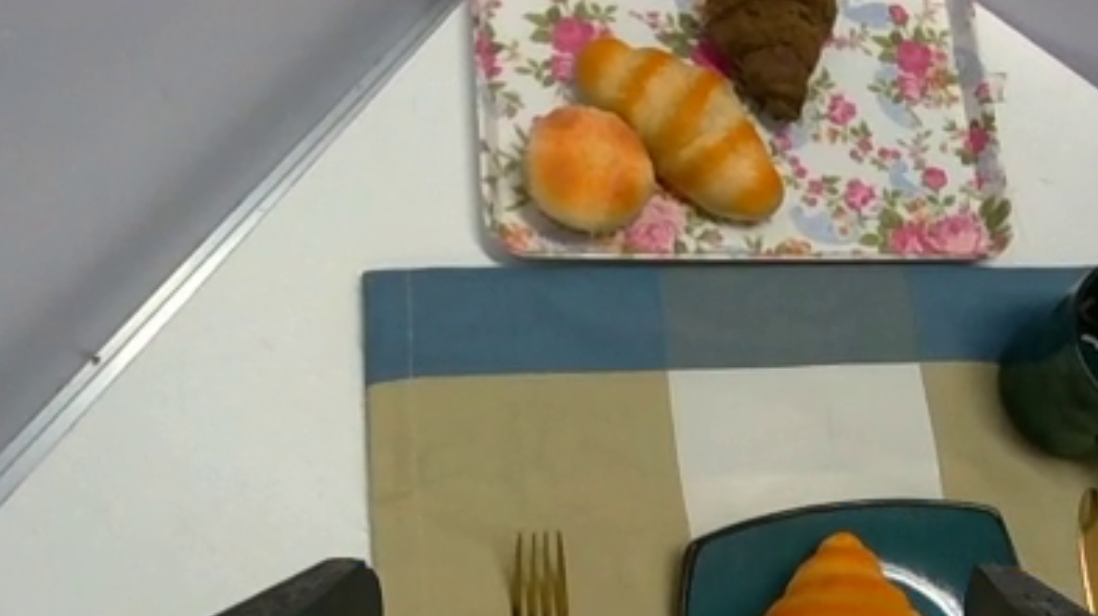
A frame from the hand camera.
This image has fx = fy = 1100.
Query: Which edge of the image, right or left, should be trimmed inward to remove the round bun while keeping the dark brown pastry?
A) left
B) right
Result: A)
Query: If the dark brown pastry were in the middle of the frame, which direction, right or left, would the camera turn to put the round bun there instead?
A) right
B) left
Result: B)
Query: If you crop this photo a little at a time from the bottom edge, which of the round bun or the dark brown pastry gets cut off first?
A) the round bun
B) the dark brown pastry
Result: A)
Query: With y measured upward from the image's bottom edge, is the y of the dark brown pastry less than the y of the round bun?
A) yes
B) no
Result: B)
